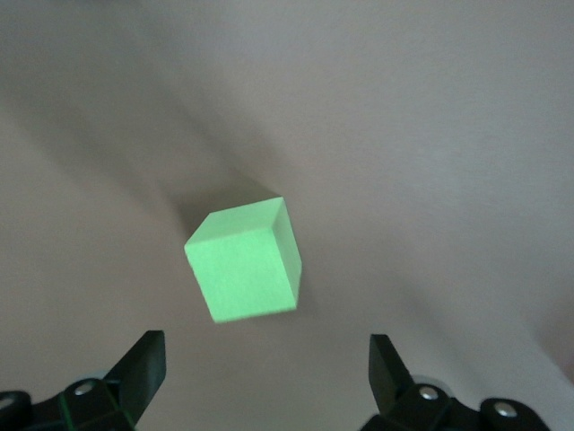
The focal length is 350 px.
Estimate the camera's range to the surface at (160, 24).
22.7 cm

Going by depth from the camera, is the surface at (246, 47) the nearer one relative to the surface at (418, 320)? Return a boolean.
true

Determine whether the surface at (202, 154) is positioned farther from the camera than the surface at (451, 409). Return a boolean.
true

